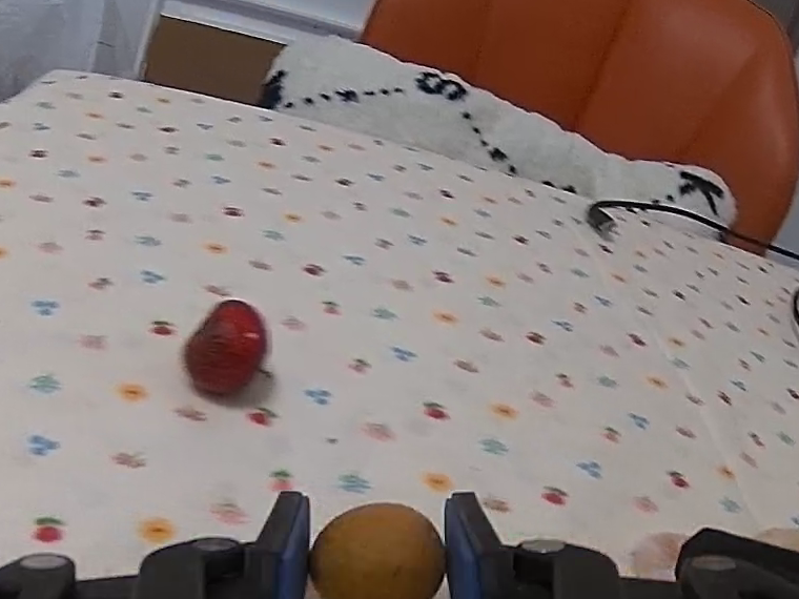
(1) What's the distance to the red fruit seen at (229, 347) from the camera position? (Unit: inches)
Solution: 8.2 in
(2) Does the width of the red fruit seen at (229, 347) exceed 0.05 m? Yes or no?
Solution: no
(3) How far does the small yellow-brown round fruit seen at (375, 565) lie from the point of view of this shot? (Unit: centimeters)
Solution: 13.1 cm
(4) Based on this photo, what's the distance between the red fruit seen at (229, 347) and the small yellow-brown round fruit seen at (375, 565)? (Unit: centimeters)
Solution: 9.3 cm
